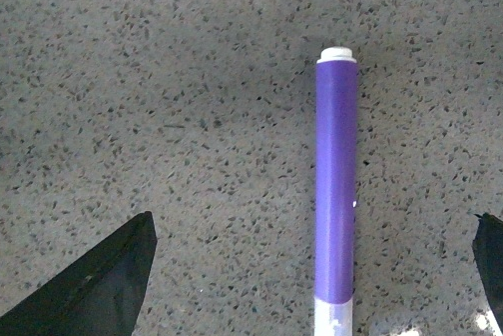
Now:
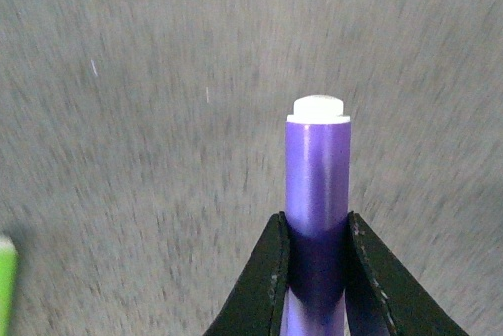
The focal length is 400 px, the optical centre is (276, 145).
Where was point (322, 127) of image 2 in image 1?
moved
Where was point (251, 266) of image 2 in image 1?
on the gripper
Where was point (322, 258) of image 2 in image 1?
moved
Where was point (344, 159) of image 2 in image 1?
moved
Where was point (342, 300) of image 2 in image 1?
on the gripper
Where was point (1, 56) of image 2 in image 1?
out of view
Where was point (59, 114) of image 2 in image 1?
out of view
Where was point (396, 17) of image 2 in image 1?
out of view
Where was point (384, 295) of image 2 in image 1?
on the gripper
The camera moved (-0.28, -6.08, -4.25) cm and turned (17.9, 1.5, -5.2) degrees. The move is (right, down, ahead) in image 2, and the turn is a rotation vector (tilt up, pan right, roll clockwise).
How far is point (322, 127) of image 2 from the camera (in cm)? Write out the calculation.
In image 1: it moved, so can't triangulate
Depth by eye ≈ 8.7 cm
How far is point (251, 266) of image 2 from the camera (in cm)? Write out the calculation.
In image 1: it moves with the camera, so can't triangulate
Depth by eye ≈ 7.8 cm
